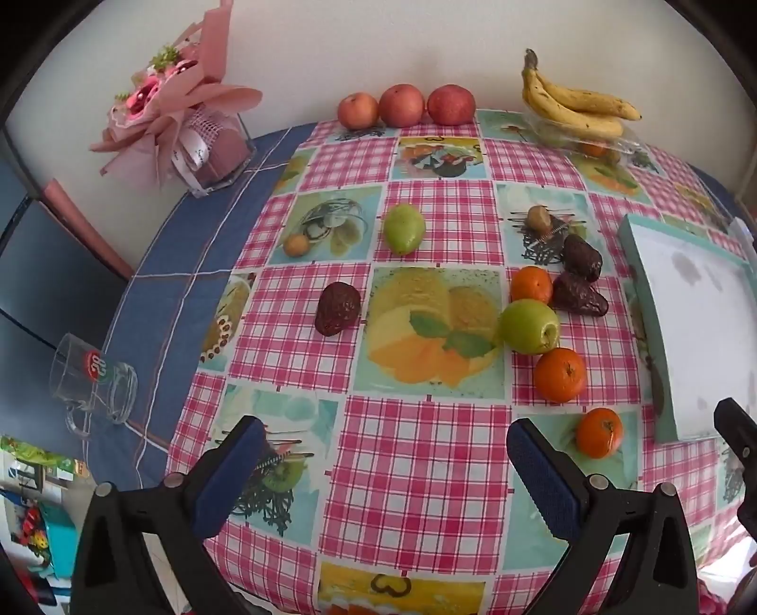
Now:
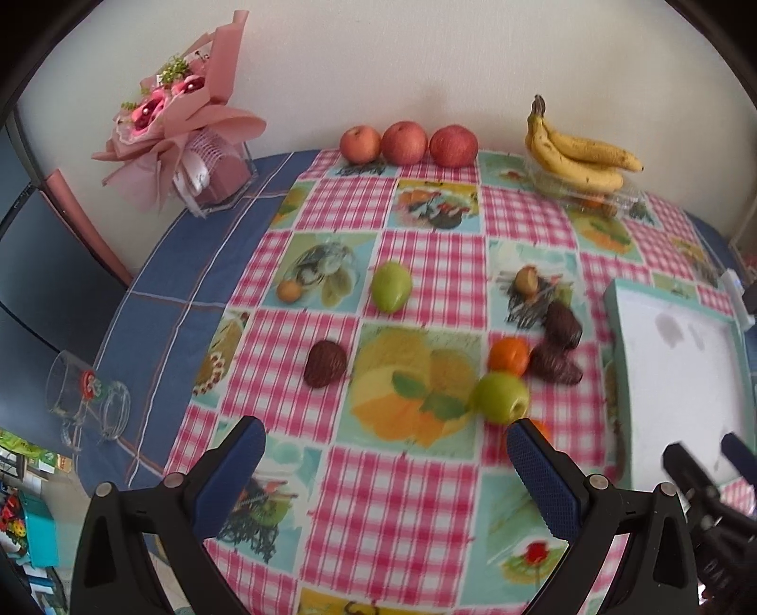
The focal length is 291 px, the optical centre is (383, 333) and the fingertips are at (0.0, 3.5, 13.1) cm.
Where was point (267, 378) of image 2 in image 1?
[276, 334]
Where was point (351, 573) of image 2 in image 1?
[377, 539]
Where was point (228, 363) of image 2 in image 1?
[235, 324]
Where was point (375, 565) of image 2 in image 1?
[404, 528]
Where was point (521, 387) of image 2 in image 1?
[549, 312]
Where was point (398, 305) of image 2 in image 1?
[412, 245]
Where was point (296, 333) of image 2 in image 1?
[305, 285]
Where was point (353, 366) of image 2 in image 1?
[367, 311]
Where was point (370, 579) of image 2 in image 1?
[399, 545]
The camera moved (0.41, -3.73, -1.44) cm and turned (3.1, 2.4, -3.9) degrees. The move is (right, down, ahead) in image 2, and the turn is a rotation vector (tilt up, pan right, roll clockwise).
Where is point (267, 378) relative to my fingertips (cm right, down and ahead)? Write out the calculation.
Match in image 1: (276, 334)
Lens distortion: too large to triangulate
Depth ≈ 26.2 cm
Right of the camera ≈ -11.2 cm
Down from the camera ≈ 4.4 cm
Offset = (right, down, depth) − fingertips = (-11.2, 4.4, 26.2) − (0.0, 3.5, 13.1) = (-11.2, 0.9, 13.1) cm
Between the fingers? no
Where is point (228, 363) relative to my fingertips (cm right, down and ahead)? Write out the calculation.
Match in image 1: (235, 324)
Lens distortion: too large to triangulate
Depth ≈ 27.6 cm
Right of the camera ≈ -16.5 cm
Down from the camera ≈ 3.2 cm
Offset = (right, down, depth) − fingertips = (-16.5, 3.2, 27.6) − (0.0, 3.5, 13.1) = (-16.5, -0.3, 14.5) cm
Between the fingers? no
